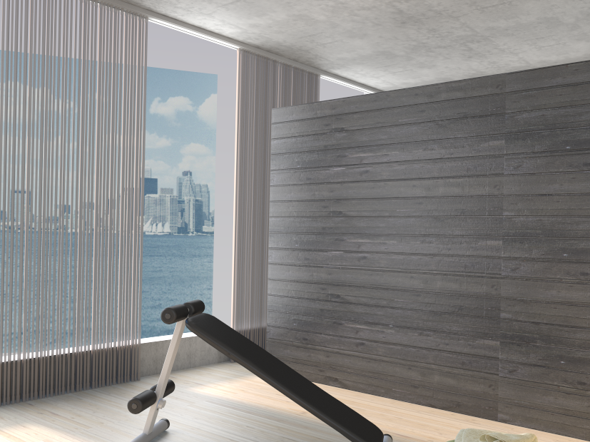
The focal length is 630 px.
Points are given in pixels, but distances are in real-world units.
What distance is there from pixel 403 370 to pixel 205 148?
102 feet

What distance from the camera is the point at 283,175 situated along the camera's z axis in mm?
5064

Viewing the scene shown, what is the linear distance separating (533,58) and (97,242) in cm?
405

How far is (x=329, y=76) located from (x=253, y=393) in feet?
11.1

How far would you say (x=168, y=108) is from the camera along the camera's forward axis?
3387 centimetres

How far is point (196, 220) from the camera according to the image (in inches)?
1348

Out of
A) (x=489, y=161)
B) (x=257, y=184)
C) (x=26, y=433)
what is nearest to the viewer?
(x=26, y=433)

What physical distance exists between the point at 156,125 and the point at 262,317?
29.4 metres

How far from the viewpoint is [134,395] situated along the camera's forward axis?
4329mm

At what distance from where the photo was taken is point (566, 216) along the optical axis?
359 cm

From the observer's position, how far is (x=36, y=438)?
3401 mm

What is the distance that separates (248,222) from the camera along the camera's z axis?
18.4 ft

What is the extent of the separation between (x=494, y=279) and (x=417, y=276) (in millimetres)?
546

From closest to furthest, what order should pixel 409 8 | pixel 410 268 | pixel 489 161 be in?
1. pixel 489 161
2. pixel 410 268
3. pixel 409 8

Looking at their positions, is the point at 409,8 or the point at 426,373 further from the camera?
the point at 409,8

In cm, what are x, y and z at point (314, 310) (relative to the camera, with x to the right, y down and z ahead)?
(15, 68, 480)

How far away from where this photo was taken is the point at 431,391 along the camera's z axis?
162 inches

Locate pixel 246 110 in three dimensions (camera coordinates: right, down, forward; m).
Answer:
(-0.42, -0.96, 5.60)

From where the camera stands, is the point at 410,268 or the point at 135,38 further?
the point at 135,38

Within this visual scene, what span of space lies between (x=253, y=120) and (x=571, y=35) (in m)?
2.71

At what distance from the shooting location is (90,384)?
4.55 metres

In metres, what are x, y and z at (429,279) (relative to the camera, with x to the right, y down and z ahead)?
(0.89, 0.39, 4.15)

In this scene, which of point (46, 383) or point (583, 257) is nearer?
point (583, 257)
